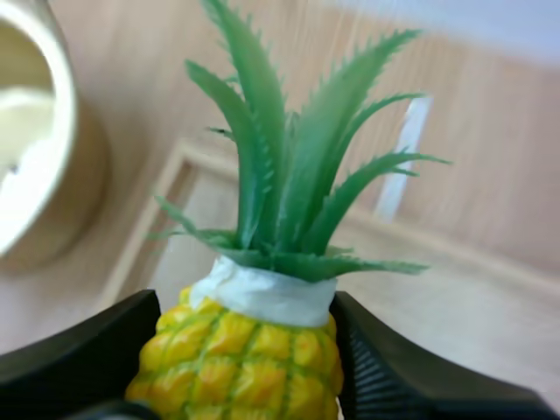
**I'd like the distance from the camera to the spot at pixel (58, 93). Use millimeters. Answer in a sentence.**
Its depth is about 161 mm.

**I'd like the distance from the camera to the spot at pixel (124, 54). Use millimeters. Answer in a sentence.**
Its depth is about 247 mm.

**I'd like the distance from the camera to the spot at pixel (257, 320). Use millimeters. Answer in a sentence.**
Its depth is about 85 mm.

